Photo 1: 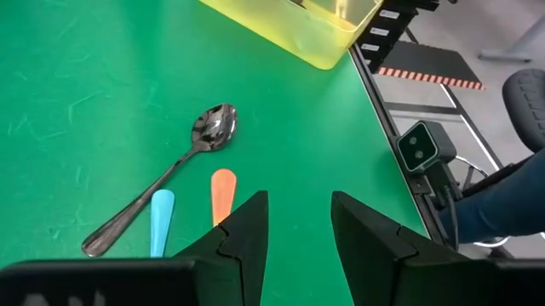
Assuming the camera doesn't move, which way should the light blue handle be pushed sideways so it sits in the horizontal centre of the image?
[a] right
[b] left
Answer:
[a]
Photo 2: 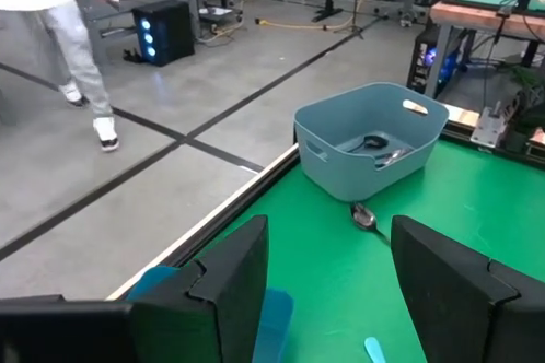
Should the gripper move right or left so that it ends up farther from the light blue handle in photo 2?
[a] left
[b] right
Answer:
[a]
